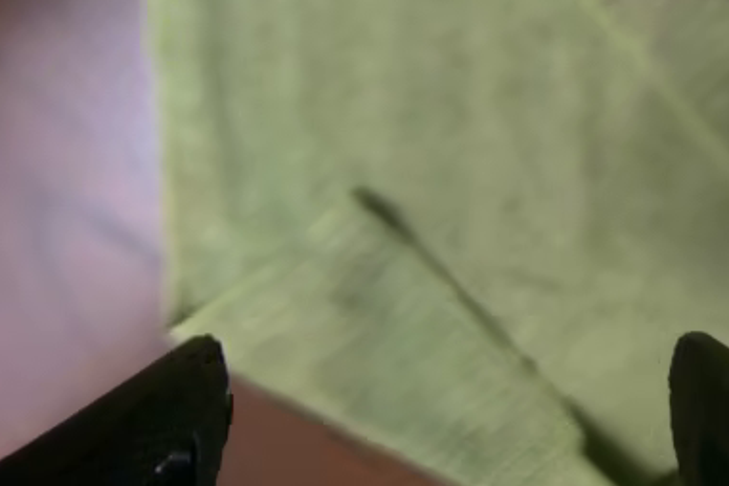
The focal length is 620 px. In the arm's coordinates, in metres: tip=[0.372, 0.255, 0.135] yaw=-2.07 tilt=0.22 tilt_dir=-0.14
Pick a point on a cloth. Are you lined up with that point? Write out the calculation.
Cloth: at (544, 140)
Where the gripper would land: (472, 162)
Offset right in the picture ≈ 0.026 m
Offset up in the picture ≈ 0.010 m
Picture right, in the arm's axes = (cos(yaw), sin(yaw)) = (cos(-2.07), sin(-2.07)) = (-0.479, -0.878)
Picture up, in the arm's axes = (-sin(yaw), cos(yaw)) = (0.878, -0.479)
Move = offset right * picture right + offset up * picture up = 0.026 * (-0.479, -0.878) + 0.010 * (0.878, -0.479) = (-0.004, -0.028) m
Target = tip + move = (0.372, 0.255) + (-0.004, -0.028) = (0.368, 0.227) m
Distance to move = sqrt((-0.004)^2 + (-0.028)^2) = 0.028 m
Lined up (within 0.02 m)? 0.028 >= 0.02, so no
